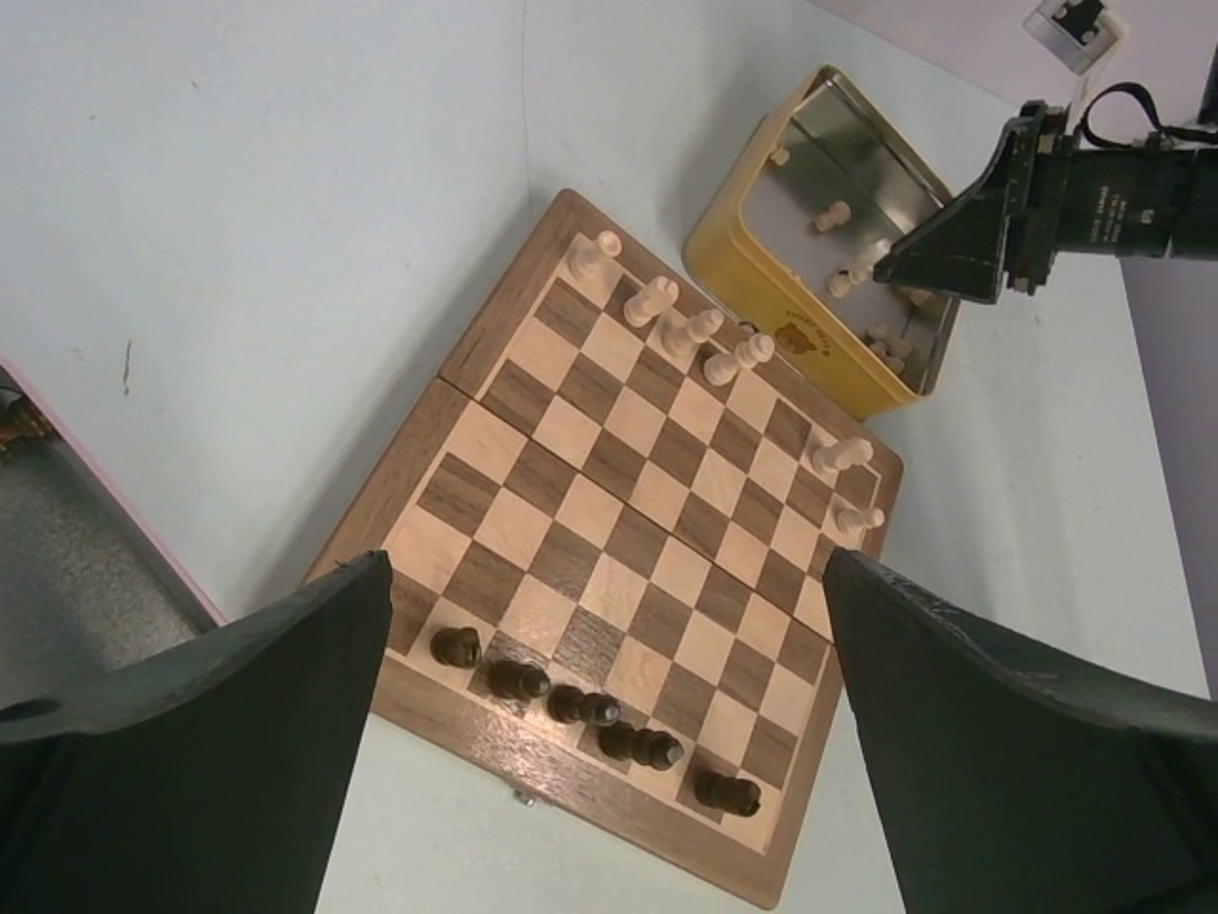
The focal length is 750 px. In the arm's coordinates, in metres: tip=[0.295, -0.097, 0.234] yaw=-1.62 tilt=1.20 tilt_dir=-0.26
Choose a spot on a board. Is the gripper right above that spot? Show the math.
Board: at (590, 505)
Where the gripper would land: (378, 615)
Error right in the picture ≈ 0.095 m
Error up in the picture ≈ 0.056 m
Picture right, in the arm's axes = (cos(yaw), sin(yaw)) = (cos(-1.62), sin(-1.62)) = (-0.049, -0.999)
Picture up, in the arm's axes = (-sin(yaw), cos(yaw)) = (0.999, -0.049)
Move = error right × picture right + error up × picture up = 0.095 × (-0.049, -0.999) + 0.056 × (0.999, -0.049) = (0.051, -0.098) m
Target = tip + move = (0.295, -0.097) + (0.051, -0.098) = (0.346, -0.195) m
Length of the move = √(0.051² + (-0.098)²) = 0.110 m
Lined up (within 0.02 m)? 0.110 ≥ 0.02, so no
